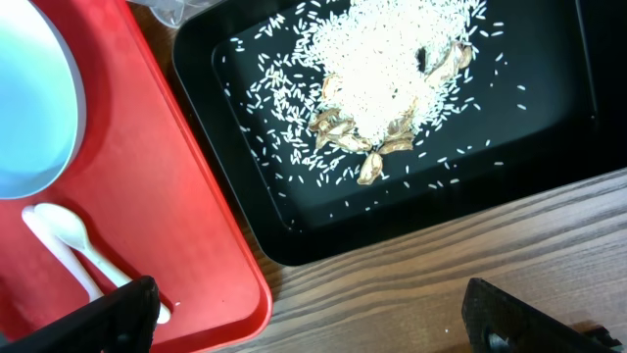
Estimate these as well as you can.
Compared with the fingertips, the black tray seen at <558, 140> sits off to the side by 179 mm right.
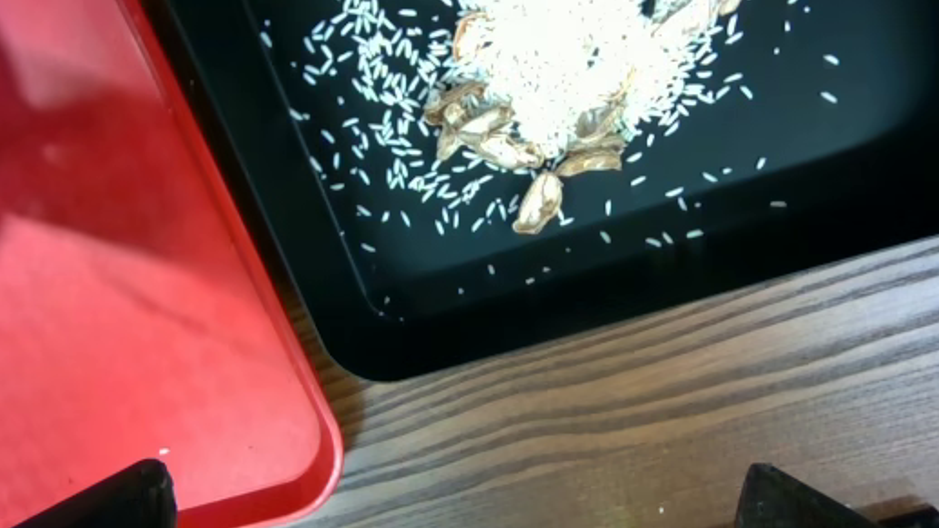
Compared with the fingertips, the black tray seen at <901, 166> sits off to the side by 173 mm right.
